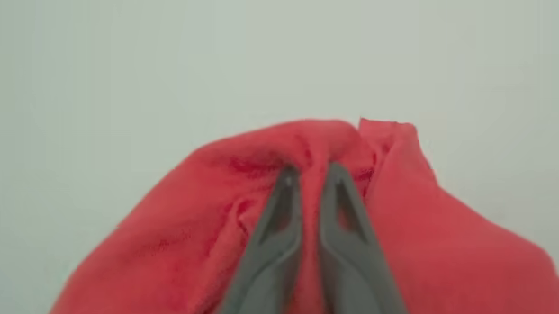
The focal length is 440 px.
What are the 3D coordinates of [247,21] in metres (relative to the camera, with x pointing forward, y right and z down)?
(0.412, -0.030, -0.127)

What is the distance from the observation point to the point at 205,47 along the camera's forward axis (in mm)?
426

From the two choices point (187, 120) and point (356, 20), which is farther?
point (187, 120)

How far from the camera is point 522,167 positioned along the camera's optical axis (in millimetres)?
386

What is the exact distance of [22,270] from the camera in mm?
538

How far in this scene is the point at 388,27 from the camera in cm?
38.5

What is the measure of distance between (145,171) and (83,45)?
0.464 feet

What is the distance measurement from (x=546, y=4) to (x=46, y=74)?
1.589 feet

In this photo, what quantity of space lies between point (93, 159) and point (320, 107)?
0.829 ft

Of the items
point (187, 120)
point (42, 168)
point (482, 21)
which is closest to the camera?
point (482, 21)

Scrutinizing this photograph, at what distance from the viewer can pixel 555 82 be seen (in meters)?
0.364

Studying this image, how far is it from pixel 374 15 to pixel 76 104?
1.042 feet

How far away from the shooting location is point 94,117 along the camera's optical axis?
46.9 centimetres

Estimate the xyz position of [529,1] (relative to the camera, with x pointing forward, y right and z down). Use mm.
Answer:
(356, 210, -131)

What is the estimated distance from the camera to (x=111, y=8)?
1.435ft

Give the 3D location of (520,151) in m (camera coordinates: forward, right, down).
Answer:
(0.383, 0.218, -0.005)

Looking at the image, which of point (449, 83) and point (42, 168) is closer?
point (449, 83)

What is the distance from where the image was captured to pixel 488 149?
38.9cm

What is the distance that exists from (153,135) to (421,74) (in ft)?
0.891

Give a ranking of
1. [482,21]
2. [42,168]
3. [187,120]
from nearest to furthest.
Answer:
[482,21], [187,120], [42,168]

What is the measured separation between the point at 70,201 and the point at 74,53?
0.537 feet

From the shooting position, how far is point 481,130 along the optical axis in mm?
387

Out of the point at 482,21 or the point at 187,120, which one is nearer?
the point at 482,21
